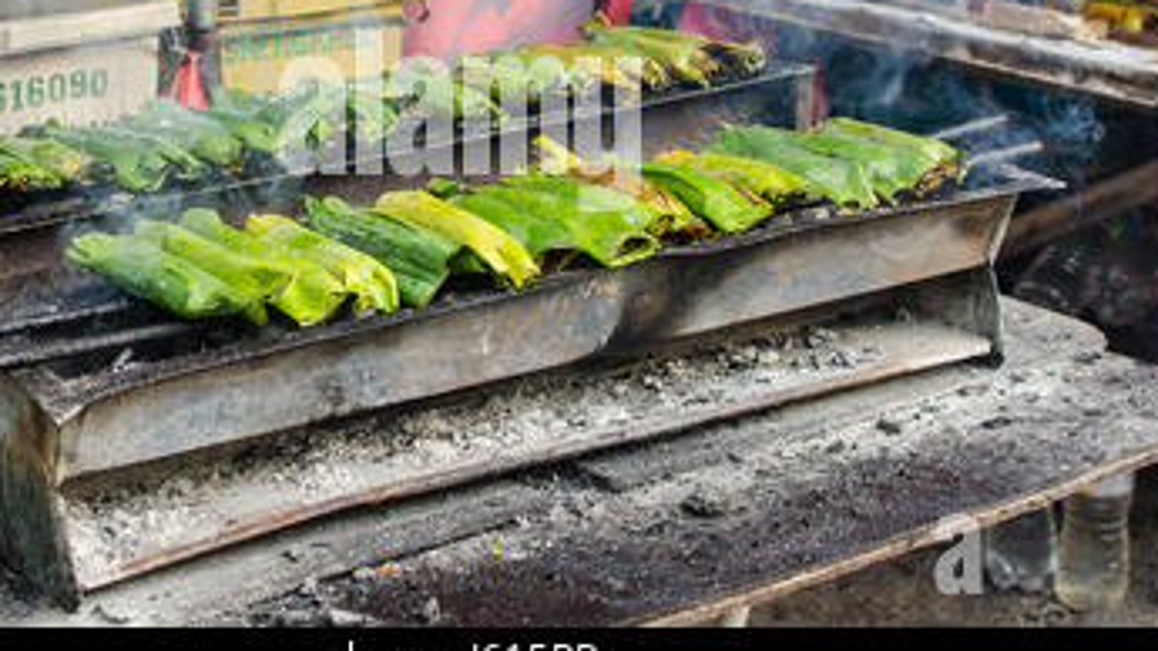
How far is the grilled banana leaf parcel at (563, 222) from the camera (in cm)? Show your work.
Edge pixels: (450, 200), (649, 220)
Physical span ≈ 37.1 cm
Span in pixels = √((649 − 450)² + (220 − 200)²) = 200 px
Focal length ≈ 1450 px
Depth = focal length × physical span ÷ span in pixels = 1450 × 37.1 ÷ 200 = 269.0 cm
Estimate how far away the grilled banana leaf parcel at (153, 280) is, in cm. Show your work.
Edge pixels: (92, 231), (258, 318)
Physical span ≈ 31.9 cm
Span in pixels = √((258 − 92)² + (318 − 231)²) = 187 px
Depth = focal length × physical span ÷ span in pixels = 1450 × 31.9 ÷ 187 = 247.4 cm
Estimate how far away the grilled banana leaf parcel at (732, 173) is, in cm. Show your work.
Edge pixels: (673, 149), (806, 198)
Physical span ≈ 29.0 cm
Span in pixels = √((806 − 673)² + (198 − 149)²) = 142 px
Depth = focal length × physical span ÷ span in pixels = 1450 × 29.0 ÷ 142 = 296.1 cm
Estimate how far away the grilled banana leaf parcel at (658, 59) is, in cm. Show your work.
Edge pixels: (581, 42), (710, 54)
Physical span ≈ 33.1 cm
Span in pixels = √((710 − 581)² + (54 − 42)²) = 130 px
Depth = focal length × physical span ÷ span in pixels = 1450 × 33.1 ÷ 130 = 369.2 cm
